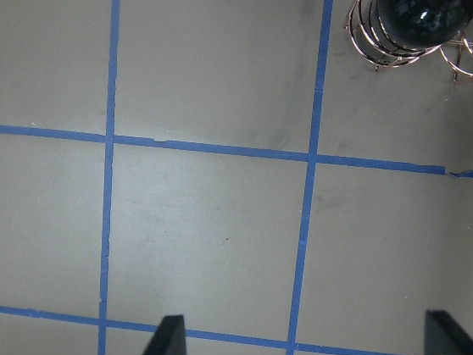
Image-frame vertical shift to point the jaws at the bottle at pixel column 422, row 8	up
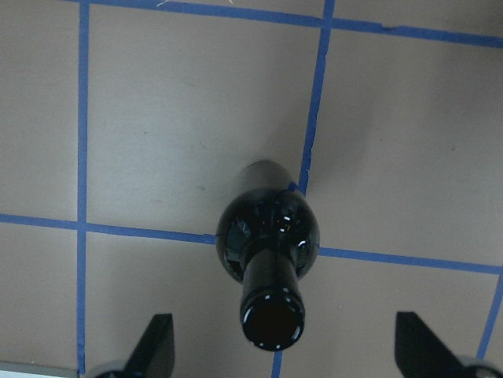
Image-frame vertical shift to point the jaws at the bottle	up
